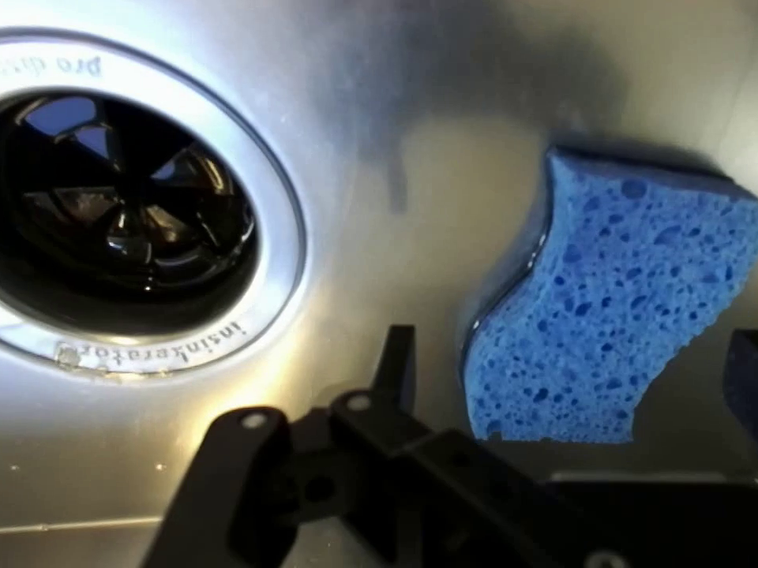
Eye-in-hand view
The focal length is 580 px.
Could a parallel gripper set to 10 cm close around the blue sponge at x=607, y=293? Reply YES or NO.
YES
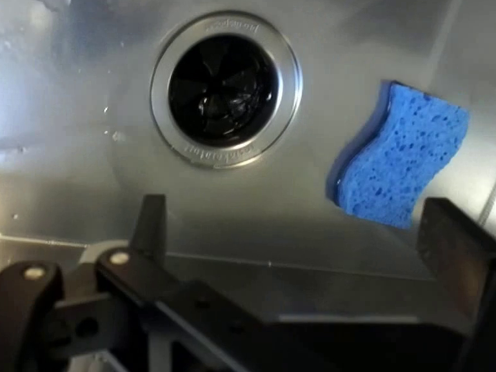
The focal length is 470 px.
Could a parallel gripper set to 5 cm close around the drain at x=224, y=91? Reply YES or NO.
NO
